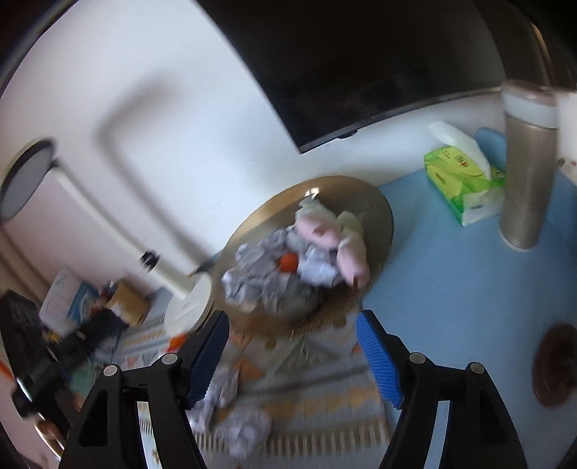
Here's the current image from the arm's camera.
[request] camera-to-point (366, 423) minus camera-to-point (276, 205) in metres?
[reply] approximately -0.220 m
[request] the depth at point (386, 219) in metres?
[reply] approximately 0.237 m
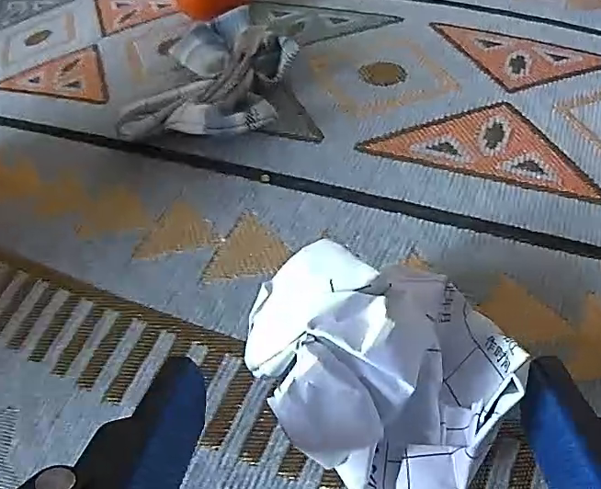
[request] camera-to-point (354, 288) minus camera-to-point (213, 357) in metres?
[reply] approximately -0.042 m
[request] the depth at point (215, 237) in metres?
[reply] approximately 0.178 m
